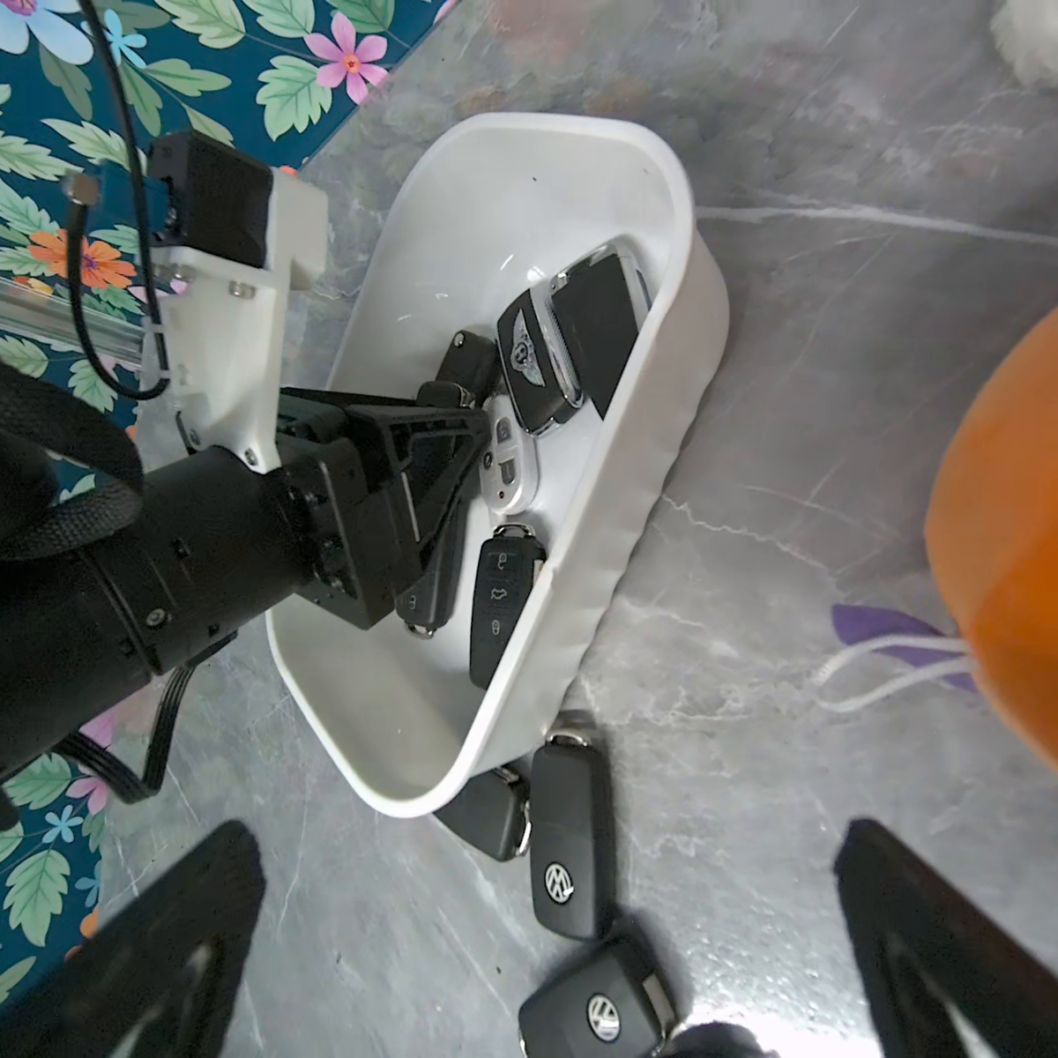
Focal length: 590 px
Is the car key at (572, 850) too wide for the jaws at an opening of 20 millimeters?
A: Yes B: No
A: Yes
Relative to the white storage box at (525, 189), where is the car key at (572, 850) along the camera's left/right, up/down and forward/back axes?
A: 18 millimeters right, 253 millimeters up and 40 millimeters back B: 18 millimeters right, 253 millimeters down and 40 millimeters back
B: 18 millimeters right, 253 millimeters down and 40 millimeters back
